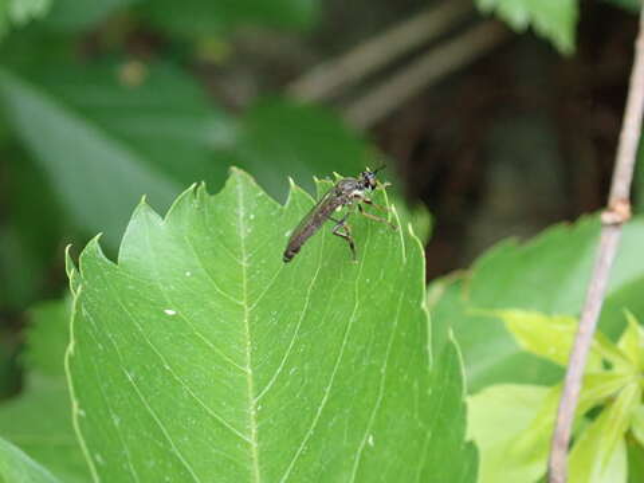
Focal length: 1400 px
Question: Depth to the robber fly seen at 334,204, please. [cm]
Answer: about 13.2 centimetres

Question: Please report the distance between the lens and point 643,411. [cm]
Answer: about 12.9 centimetres

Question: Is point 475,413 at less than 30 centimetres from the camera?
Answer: yep

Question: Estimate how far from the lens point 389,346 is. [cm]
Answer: about 12.1 centimetres

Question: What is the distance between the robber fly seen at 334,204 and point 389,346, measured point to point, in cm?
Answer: about 1.7 centimetres

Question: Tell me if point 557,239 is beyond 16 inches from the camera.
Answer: nope

